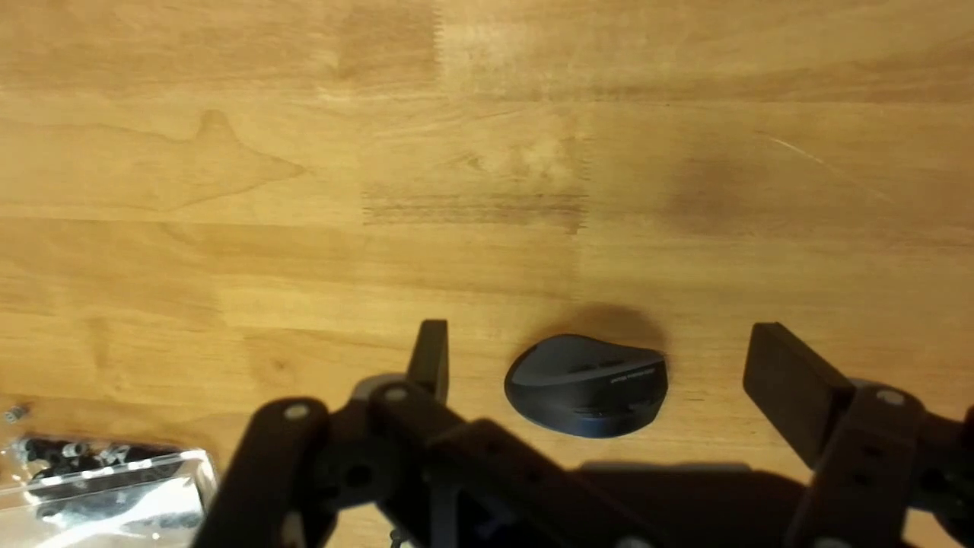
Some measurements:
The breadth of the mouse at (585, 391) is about 6.4 centimeters.
